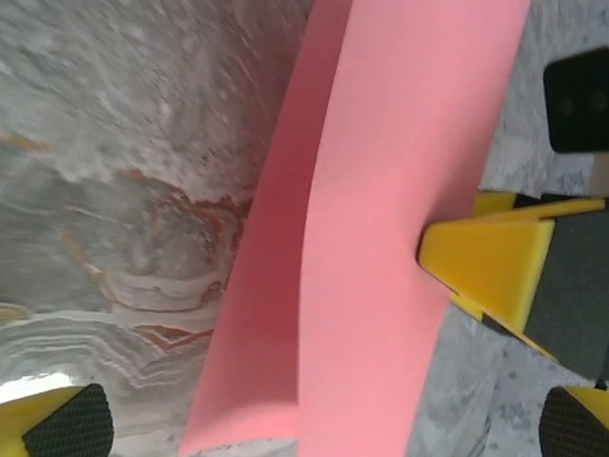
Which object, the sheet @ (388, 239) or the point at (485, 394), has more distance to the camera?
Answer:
The point at (485, 394).
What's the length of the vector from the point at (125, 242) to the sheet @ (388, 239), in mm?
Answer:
~83mm.
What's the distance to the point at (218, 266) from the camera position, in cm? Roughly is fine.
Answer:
~16cm.
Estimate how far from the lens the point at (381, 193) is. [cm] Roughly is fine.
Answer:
~16cm.
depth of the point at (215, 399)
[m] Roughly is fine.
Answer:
~0.17m.
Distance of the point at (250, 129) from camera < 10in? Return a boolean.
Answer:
True
